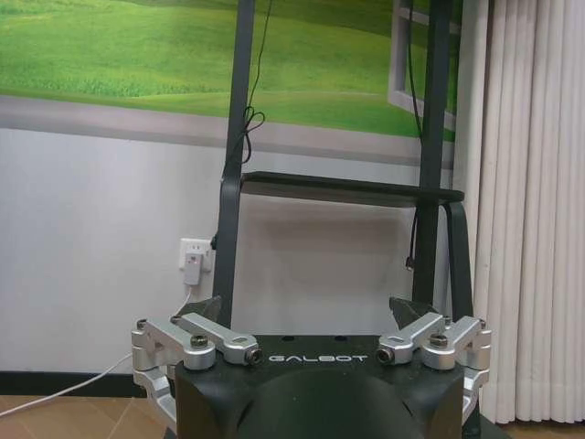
camera range to the surface at (31, 197)	92.5cm
distance the surface at (451, 98) to the surface at (268, 153)	57.2cm
sensor-to-surface at (553, 187) distance	94.7cm
the surface at (185, 292) depth from viewpoint	97.3cm
the surface at (268, 153) range from camera	100.1cm
sensor-to-surface at (451, 98) distance	106.0cm
